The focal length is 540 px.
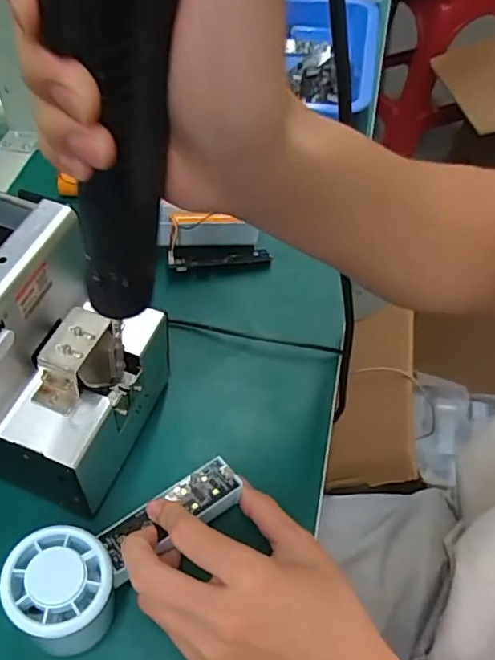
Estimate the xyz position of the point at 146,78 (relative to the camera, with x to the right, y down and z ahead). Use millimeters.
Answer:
(-37, -87, 199)

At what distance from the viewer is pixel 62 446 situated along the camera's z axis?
0.942 ft

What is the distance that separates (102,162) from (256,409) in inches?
9.95

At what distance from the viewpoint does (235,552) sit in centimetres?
26.8

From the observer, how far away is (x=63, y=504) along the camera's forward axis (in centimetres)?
34.0

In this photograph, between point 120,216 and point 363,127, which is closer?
point 120,216

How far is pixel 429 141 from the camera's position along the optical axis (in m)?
1.769

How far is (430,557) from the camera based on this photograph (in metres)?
0.465

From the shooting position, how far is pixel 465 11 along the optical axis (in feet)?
5.539

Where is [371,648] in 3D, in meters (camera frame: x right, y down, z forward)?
(0.064, 0.168, 0.278)

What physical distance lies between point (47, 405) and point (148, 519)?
9.0cm

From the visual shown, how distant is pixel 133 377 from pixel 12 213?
124mm

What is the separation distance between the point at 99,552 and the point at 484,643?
23.2cm

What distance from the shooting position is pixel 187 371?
1.372 feet

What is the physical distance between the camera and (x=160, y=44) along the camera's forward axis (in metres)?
0.191

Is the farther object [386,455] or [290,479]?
[386,455]

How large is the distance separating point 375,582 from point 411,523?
61 millimetres

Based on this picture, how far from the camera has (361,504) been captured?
512 millimetres

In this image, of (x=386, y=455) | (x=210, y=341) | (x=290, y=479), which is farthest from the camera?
(x=386, y=455)

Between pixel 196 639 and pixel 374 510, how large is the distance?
285 millimetres

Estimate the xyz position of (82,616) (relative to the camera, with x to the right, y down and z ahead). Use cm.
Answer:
(-8.3, 14.5, 25.0)

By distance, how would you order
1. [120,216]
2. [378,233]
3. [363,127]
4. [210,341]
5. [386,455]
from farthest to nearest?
[386,455]
[363,127]
[210,341]
[378,233]
[120,216]

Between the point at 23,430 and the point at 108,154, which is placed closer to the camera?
the point at 108,154
